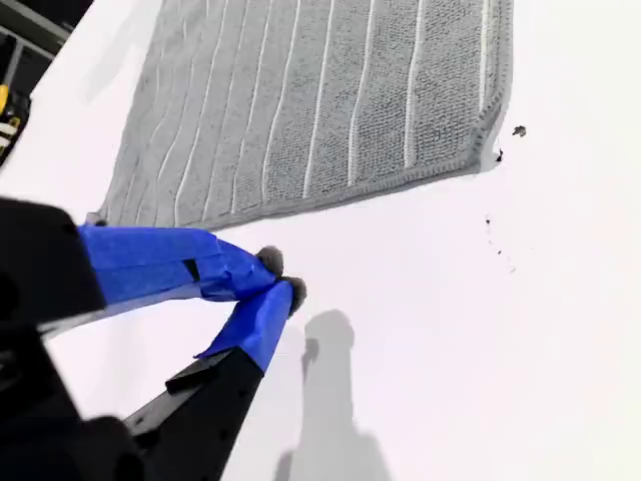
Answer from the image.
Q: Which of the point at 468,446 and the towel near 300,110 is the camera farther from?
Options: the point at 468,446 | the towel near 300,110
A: the towel near 300,110
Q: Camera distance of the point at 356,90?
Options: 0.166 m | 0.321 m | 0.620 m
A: 0.166 m
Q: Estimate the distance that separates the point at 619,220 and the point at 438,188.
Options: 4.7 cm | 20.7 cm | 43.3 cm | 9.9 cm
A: 4.7 cm
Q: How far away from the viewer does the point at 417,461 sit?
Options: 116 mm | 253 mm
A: 116 mm
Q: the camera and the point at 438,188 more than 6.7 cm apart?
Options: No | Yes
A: Yes
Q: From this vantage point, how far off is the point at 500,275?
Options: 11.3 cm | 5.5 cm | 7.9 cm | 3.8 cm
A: 11.3 cm
